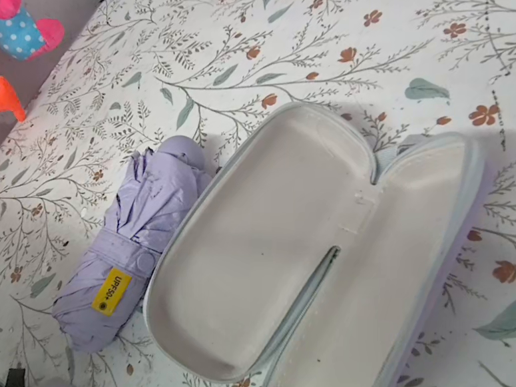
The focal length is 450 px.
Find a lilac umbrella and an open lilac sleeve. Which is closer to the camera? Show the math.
Lilac umbrella: at (136, 237), depth ≈ 34.0 cm
Open lilac sleeve: at (282, 259), depth ≈ 29.9 cm
Comparison: 29.9 < 34.0
Closer to the camera: open lilac sleeve
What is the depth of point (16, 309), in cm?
43.8
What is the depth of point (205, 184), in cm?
36.5
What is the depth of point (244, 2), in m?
0.510
